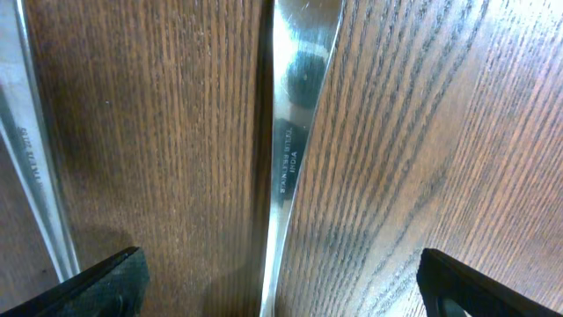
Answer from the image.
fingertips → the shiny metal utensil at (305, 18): 7.6 cm
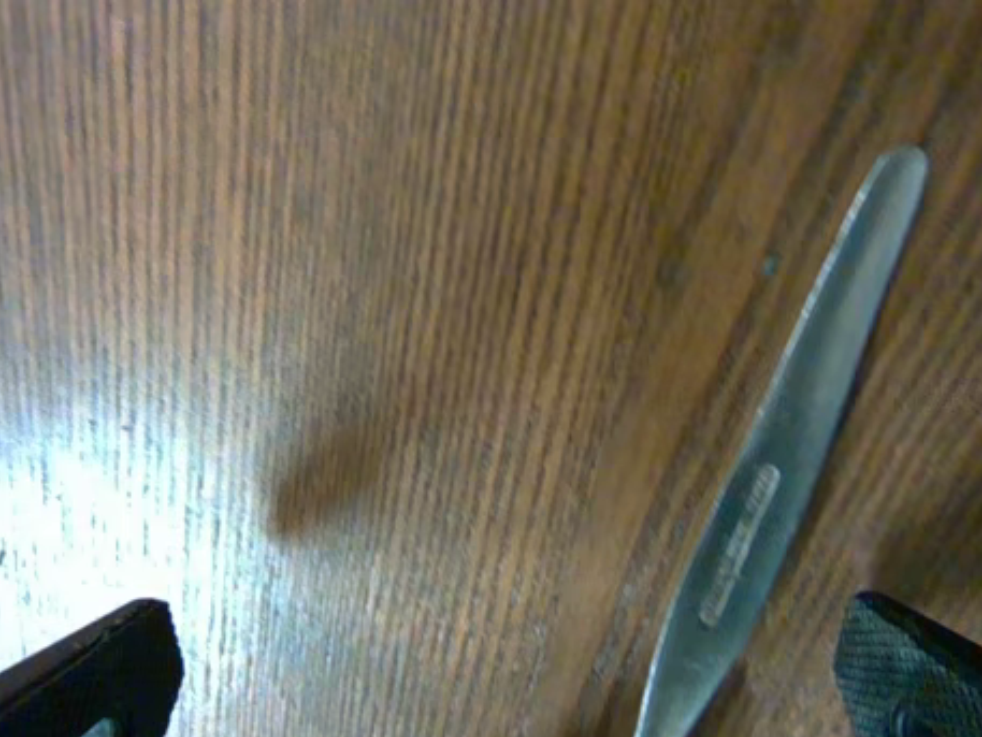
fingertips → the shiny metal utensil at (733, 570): 3.2 cm
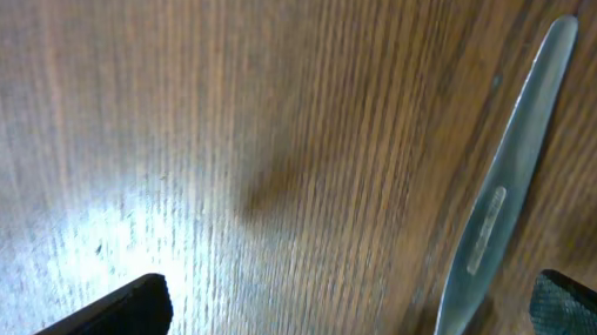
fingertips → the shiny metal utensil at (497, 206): 4.2 cm
